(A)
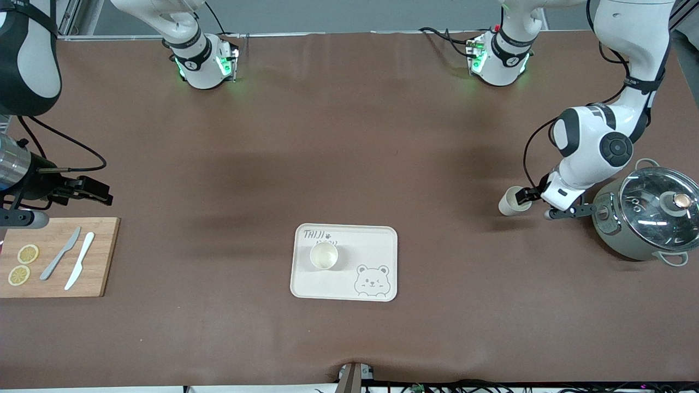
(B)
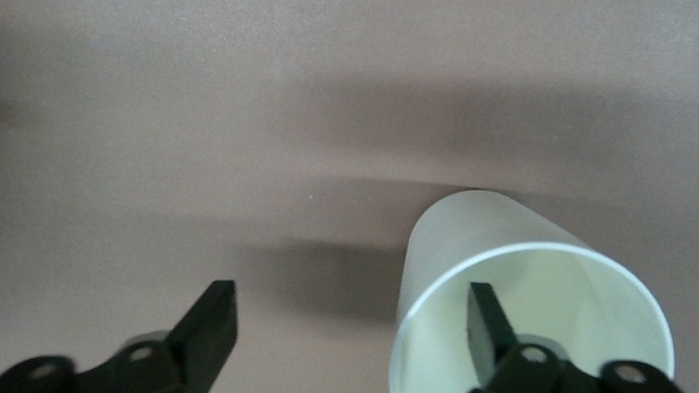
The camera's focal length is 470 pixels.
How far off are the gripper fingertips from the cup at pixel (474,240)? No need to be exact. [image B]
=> 6 cm.
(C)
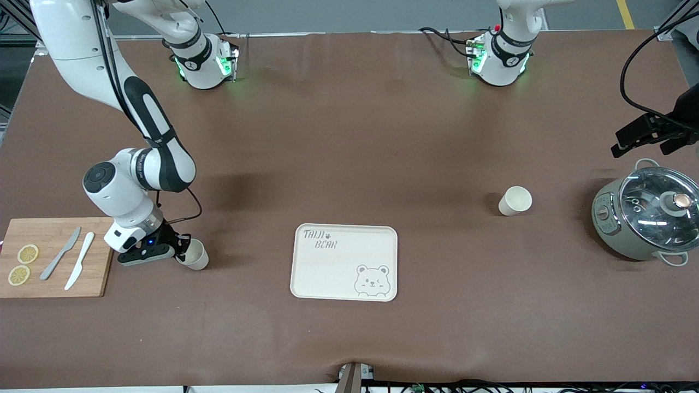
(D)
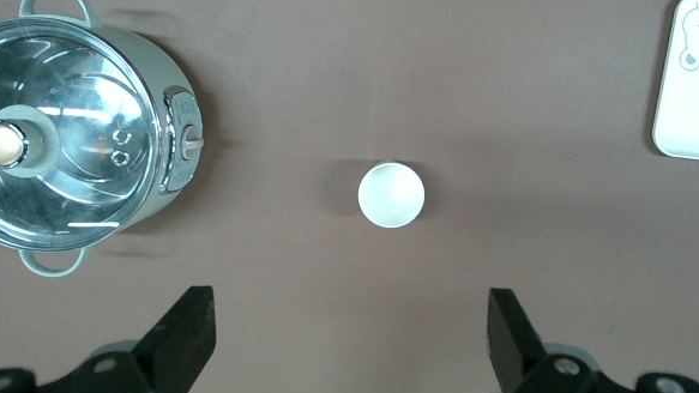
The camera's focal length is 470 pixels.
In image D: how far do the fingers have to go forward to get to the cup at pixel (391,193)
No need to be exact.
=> 38 cm.
